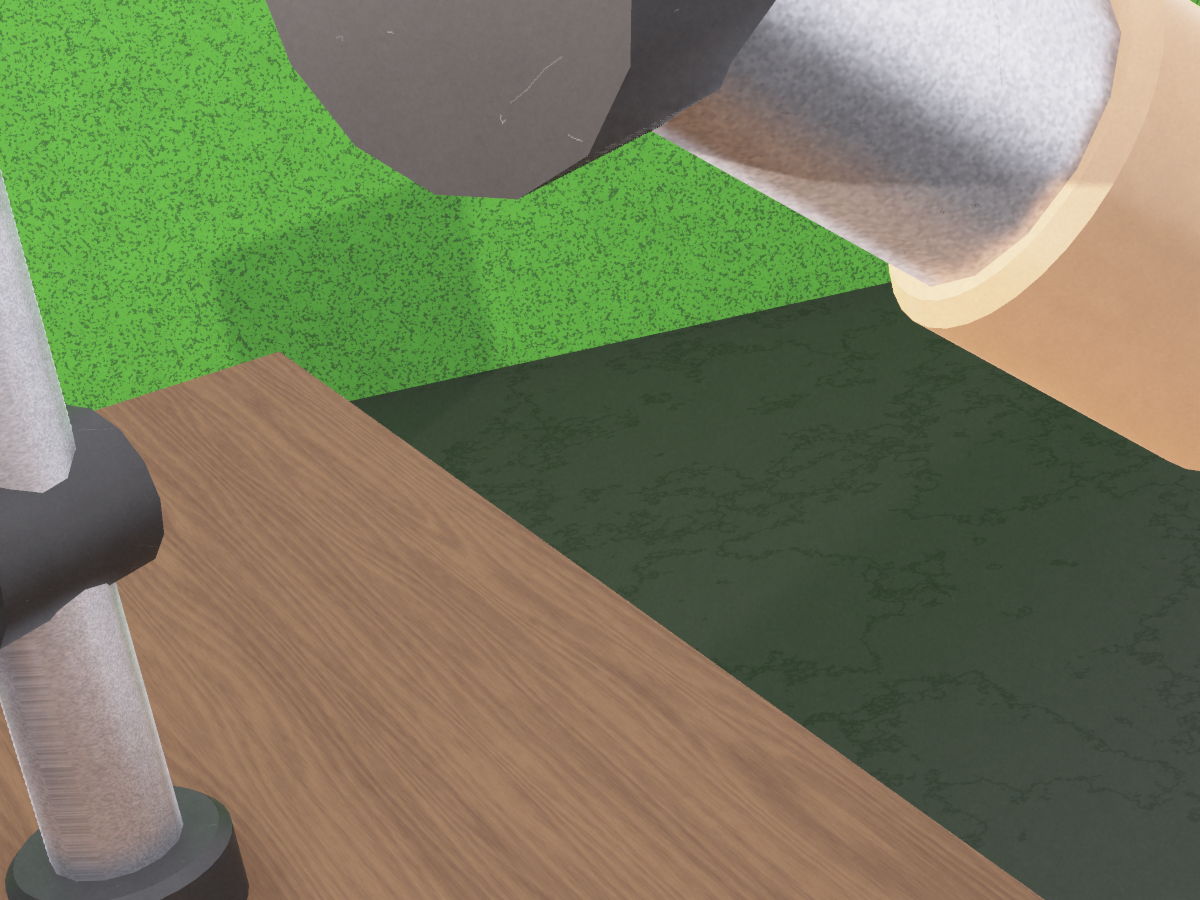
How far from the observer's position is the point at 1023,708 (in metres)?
2.344

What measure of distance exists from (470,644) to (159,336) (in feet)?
8.417

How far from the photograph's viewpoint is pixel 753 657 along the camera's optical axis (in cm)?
254.3

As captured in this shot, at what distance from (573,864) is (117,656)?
0.592 feet

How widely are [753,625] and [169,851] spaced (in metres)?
1.862

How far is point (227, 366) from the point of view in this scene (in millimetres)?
3479

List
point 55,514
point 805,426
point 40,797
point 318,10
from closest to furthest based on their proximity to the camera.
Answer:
point 318,10
point 55,514
point 40,797
point 805,426

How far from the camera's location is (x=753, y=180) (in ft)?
0.991

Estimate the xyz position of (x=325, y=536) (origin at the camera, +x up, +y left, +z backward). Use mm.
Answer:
(-43, 138, -1103)

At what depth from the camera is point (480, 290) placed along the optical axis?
3.510 m

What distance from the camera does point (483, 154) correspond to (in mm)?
276

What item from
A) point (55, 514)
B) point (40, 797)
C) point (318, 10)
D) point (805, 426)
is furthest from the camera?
point (805, 426)

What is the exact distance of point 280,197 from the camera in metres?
3.397

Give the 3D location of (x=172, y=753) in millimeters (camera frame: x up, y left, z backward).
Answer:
(-128, 180, -923)

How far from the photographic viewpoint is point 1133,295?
0.983 ft

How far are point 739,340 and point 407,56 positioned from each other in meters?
3.234

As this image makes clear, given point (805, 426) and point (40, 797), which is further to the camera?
point (805, 426)

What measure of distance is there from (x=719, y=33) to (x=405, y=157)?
0.045 metres

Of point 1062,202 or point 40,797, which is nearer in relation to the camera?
point 1062,202

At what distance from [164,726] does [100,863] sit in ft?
0.582

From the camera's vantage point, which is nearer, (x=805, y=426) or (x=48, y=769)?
(x=48, y=769)

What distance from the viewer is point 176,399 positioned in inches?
52.20

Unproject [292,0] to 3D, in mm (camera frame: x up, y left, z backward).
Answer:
(59, 40, -286)
